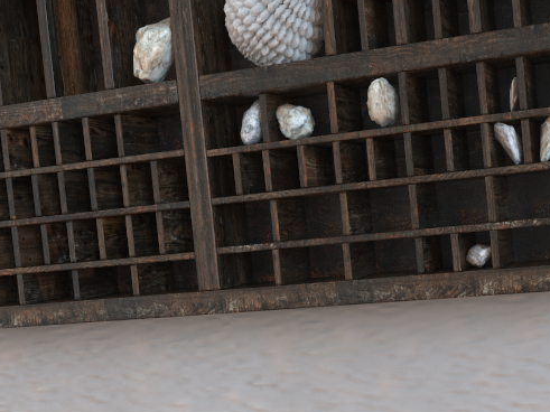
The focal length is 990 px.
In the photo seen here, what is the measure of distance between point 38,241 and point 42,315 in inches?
2.1

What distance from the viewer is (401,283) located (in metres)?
0.56

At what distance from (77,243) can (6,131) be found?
86 mm

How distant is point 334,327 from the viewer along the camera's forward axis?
0.64 m

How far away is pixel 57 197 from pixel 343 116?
207 mm

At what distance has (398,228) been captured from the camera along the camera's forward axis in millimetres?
613

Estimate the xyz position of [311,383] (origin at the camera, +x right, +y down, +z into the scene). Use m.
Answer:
(0.02, 0.12, 0.64)

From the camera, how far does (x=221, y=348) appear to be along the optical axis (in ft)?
2.18

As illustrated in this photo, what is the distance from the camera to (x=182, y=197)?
647 millimetres

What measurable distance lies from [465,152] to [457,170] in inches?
1.2

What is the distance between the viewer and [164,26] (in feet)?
2.03

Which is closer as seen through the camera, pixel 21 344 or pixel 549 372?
pixel 549 372

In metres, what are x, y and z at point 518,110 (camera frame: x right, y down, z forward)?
(0.14, -0.06, 0.58)

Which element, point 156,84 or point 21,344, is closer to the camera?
point 156,84

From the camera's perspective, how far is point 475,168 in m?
0.59

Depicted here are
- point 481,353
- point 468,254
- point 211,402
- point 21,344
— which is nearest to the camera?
point 468,254

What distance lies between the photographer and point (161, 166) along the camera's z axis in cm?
63

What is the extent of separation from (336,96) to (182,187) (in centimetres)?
13

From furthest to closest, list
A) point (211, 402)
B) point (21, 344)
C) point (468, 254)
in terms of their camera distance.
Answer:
1. point (21, 344)
2. point (211, 402)
3. point (468, 254)

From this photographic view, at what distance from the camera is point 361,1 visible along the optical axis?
0.57 m

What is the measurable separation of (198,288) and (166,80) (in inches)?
5.9

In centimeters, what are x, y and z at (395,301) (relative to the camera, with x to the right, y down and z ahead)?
(7, 5, 56)
